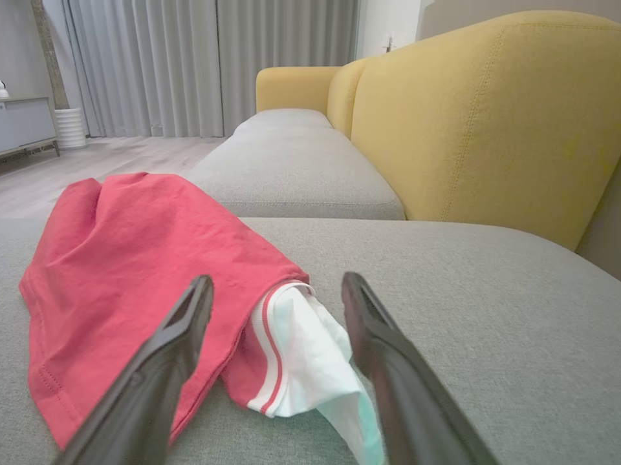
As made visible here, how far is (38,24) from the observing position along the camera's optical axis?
105.96 inches

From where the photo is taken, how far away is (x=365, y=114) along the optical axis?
4.386ft

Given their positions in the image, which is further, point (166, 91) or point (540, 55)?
point (166, 91)

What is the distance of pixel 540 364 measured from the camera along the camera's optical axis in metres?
0.25

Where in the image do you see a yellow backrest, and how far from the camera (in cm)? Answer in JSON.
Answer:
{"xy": [492, 116], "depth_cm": 58.0}

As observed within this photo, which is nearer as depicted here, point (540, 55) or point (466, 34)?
point (540, 55)

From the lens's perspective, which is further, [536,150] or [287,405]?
[536,150]

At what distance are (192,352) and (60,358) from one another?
0.617 ft

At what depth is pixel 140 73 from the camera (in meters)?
3.39

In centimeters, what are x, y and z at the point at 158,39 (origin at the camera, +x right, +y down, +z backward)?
(-158.3, -202.2, -327.3)

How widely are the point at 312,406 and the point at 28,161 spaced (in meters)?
3.40

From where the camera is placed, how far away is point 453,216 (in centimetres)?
66.3

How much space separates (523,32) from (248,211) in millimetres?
559

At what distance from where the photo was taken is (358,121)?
1.47 metres

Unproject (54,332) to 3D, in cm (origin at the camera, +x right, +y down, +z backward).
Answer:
(-18.6, 7.2, -20.5)

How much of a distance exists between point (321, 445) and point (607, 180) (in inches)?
28.79

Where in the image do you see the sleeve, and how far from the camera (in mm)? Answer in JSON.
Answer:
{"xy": [312, 355], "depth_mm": 172}

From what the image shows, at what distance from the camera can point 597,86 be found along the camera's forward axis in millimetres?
561

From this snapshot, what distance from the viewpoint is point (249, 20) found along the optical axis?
3.30m
